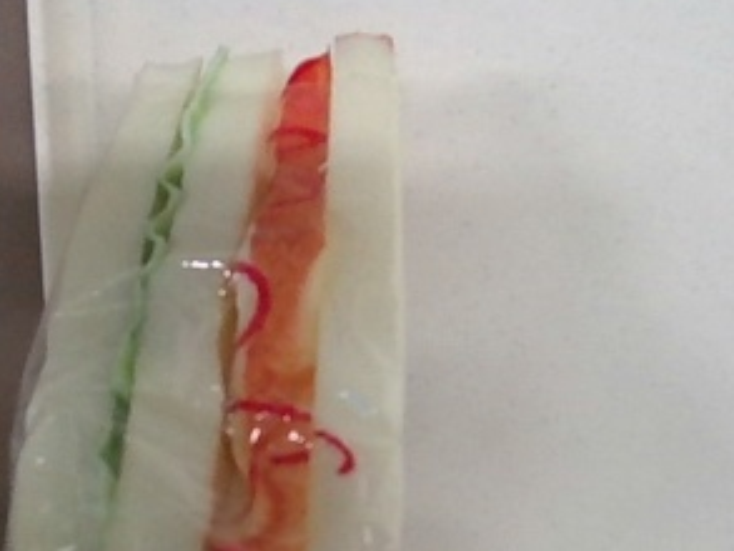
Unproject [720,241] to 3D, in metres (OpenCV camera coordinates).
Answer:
(0.079, -0.007, 0.222)

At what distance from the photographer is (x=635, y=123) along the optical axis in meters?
0.218

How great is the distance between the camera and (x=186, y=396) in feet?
0.451

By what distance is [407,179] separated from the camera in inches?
8.76

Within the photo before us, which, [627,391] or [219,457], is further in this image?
[627,391]

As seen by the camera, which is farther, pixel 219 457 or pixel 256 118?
pixel 256 118

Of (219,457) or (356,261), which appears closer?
(219,457)

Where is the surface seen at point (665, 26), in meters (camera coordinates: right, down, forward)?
(0.063, -0.052, 0.214)

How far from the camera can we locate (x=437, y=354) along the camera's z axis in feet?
0.753

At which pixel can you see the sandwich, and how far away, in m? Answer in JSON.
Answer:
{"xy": [206, 479], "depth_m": 0.130}

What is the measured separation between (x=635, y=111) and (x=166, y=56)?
4.08 inches

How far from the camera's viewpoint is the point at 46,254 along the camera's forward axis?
229 millimetres

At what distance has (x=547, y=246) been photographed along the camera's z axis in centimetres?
22.4

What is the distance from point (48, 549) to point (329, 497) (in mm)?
38

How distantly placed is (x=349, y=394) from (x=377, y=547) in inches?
0.90

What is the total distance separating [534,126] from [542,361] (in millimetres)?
54

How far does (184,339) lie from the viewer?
144 mm

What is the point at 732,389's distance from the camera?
0.228 metres
